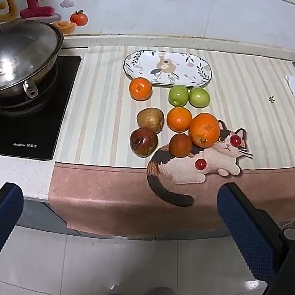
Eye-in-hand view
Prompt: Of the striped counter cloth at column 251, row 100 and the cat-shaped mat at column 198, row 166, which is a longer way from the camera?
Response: The striped counter cloth.

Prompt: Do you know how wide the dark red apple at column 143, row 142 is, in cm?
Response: Roughly 6.2 centimetres.

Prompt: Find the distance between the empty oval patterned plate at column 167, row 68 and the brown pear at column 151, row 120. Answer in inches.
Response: Roughly 9.6 inches.

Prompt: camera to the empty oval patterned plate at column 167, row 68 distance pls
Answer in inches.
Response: Roughly 27.5 inches.

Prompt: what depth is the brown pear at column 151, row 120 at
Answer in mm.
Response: Roughly 526 millimetres.

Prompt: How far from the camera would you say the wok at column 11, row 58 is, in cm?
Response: Roughly 48.9 centimetres.

